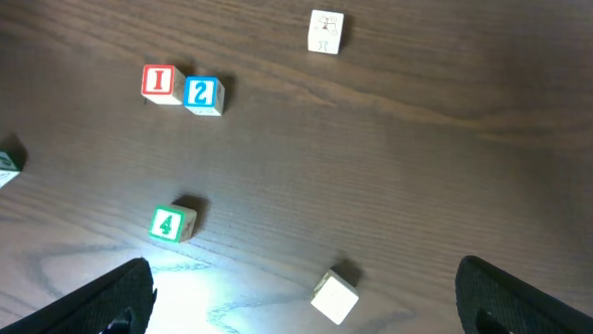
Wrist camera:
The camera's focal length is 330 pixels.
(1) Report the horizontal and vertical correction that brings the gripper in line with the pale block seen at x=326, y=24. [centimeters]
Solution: right 2.3; up 6.3
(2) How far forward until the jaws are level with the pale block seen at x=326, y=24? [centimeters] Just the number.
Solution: 26.1
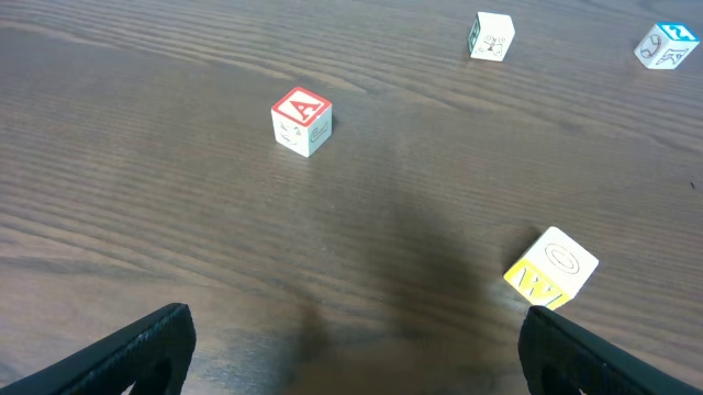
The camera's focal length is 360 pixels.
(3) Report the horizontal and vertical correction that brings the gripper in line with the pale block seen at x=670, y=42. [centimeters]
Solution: right 28.5; up 5.8
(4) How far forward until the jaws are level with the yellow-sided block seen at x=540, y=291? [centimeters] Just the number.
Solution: 7.8
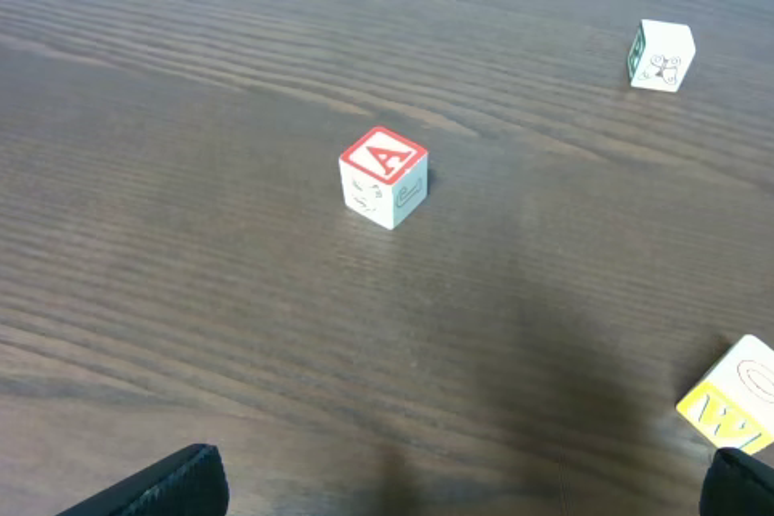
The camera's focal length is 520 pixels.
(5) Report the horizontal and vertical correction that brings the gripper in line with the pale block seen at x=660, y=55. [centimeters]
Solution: right 12.0; up 6.2
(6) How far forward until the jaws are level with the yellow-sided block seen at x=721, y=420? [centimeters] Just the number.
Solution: 8.1
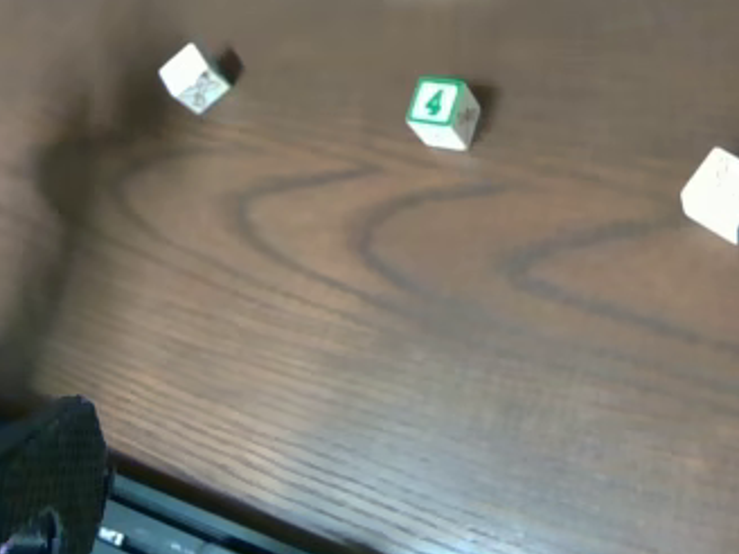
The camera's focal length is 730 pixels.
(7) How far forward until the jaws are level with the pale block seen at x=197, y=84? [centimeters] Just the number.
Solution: 40.5
